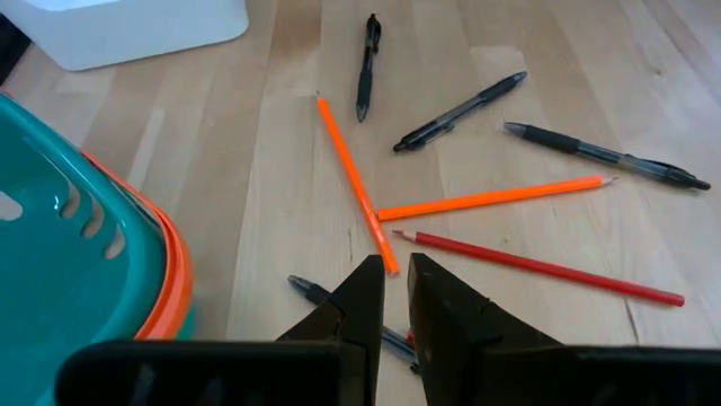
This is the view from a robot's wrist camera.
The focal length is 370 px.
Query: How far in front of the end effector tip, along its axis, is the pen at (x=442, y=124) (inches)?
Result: 7.6
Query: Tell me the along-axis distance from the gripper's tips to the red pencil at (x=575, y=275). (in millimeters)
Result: 98
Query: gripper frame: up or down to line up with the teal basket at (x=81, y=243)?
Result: down
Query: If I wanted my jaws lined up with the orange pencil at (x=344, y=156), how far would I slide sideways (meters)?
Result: left 0.025
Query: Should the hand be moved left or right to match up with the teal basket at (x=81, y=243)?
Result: left
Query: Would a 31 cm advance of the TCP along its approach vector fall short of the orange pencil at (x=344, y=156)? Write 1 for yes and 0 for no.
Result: 0
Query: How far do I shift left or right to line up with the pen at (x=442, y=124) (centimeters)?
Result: right 5.0
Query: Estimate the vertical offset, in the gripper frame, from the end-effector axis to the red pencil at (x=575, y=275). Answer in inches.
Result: down 2.4
